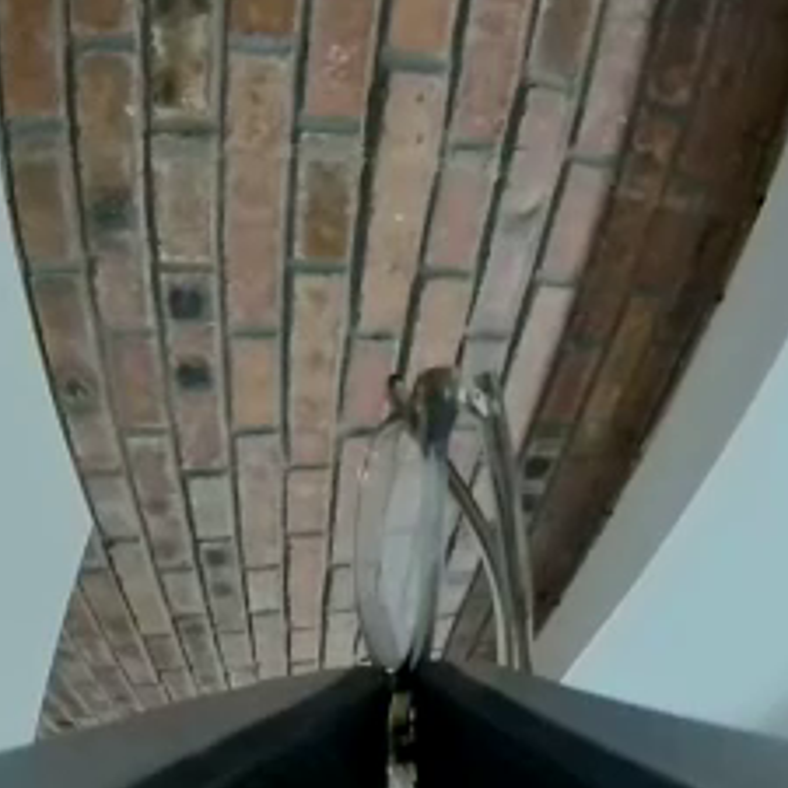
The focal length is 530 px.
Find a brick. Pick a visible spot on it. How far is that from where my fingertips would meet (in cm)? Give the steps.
Where the fingertips would meet: pixel (445, 661), depth ≈ 11.0 cm
Brick: pixel (418, 96), depth ≈ 38.0 cm
Ahead = object depth − fingertip depth = 38.0 − 11.0 = 27.0 cm
Right of the fingertips ≈ 0.0 cm
Down from the fingertips ≈ -30.8 cm
Total distance = √(ahead² + right² + down²) = √(27.0² + 0.0² + (-30.8)²) = 41.0 cm
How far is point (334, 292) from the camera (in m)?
0.471
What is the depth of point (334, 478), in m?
0.620
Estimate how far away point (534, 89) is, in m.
0.390
